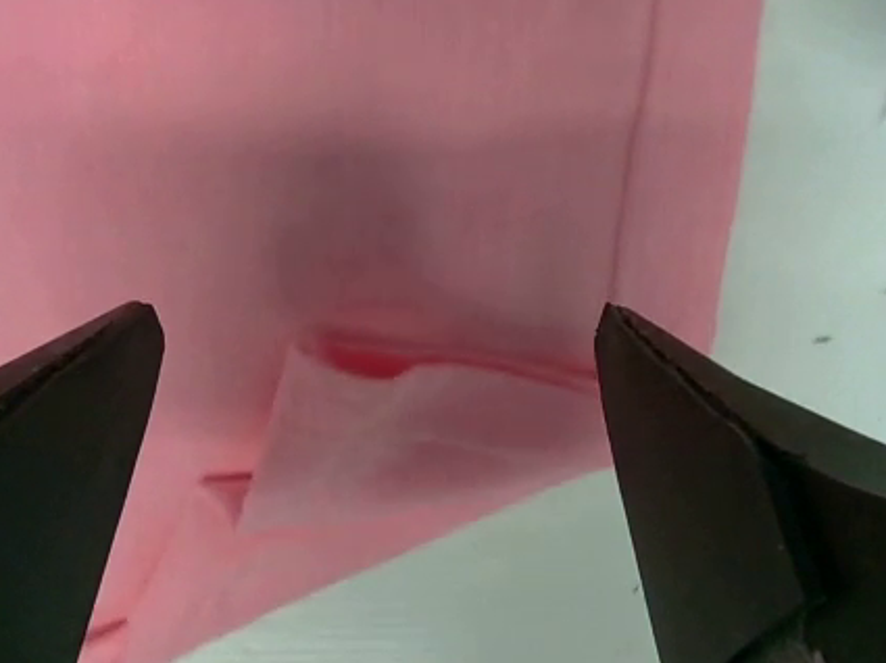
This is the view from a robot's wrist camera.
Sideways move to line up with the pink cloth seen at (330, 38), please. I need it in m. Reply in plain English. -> The TCP must translate sideways to align with the pink cloth seen at (330, 38), by 0.012m left.
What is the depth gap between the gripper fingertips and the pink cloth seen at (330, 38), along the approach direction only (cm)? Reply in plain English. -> The forward offset of the pink cloth seen at (330, 38) from the gripper's fingertips along the gripper's axis is 6.9cm.
